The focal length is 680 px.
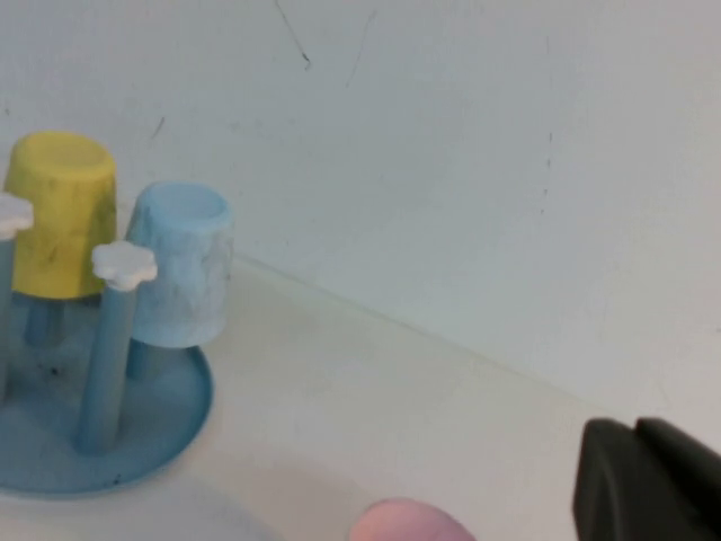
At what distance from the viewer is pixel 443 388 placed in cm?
60.3

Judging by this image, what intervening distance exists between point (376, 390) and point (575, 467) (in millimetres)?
177

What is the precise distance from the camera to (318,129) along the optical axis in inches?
23.19

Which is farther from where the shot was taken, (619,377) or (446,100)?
(619,377)

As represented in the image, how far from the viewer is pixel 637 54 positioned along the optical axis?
0.502 metres

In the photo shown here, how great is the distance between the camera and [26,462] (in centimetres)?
40.4

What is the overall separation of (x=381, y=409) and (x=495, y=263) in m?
0.170

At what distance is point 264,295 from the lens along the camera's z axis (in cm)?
62.9

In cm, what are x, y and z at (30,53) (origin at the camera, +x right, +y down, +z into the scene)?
(-29.3, -20.8, 61.7)

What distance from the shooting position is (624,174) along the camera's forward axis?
547mm

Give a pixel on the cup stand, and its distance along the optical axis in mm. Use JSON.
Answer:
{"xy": [103, 441], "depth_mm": 424}

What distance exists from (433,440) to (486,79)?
287 mm

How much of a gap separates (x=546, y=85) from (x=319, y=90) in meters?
0.183

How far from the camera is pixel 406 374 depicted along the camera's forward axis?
0.601 m

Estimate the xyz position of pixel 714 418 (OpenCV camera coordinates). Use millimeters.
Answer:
(331, 124, 641)

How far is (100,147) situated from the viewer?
0.443 metres

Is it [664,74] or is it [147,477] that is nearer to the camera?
[147,477]
